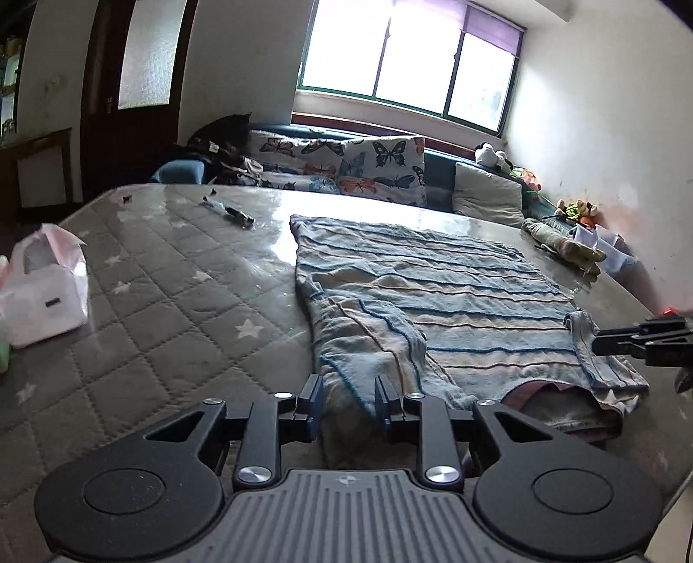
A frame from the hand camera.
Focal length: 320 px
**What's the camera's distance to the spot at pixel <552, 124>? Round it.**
around 2.02 m

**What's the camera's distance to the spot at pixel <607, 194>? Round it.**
around 1.60 m

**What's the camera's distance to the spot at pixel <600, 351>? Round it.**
around 0.23 m

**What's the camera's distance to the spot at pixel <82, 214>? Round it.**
around 0.39 m

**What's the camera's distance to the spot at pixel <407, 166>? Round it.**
around 1.93 m

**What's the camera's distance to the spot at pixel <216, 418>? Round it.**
around 0.08 m

